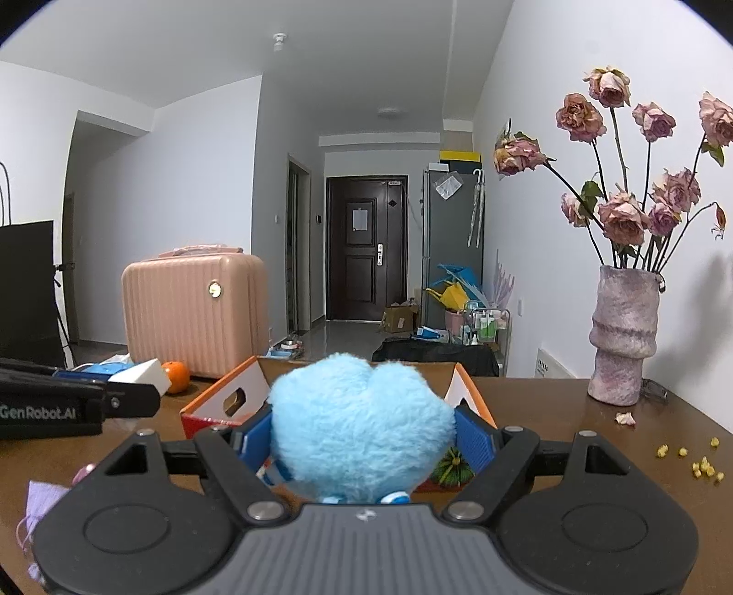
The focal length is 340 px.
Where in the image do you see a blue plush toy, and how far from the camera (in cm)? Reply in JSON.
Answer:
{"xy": [360, 423], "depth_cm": 11.5}

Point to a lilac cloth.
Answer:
(44,499)

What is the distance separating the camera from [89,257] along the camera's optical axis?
2.979m

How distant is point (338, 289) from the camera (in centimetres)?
495.4

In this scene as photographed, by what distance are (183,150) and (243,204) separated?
96.5 centimetres

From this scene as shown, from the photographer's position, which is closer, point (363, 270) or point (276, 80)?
point (276, 80)

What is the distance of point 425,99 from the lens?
293.9 cm

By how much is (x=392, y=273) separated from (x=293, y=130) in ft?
7.821

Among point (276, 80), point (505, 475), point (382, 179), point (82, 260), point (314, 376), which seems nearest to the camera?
point (505, 475)

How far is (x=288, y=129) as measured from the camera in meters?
3.153

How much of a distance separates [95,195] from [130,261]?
3.642 feet

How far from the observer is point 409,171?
4.395 meters

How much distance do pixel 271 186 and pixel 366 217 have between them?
193.0 centimetres

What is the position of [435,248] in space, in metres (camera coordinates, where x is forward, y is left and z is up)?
(2.958, -0.612, 0.734)

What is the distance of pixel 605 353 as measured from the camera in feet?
1.613

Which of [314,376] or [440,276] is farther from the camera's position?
[440,276]

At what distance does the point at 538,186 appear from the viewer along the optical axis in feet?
4.682

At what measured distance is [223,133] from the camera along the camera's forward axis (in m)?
2.513

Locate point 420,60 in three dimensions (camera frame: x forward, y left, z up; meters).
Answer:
(2.169, -0.443, 2.269)
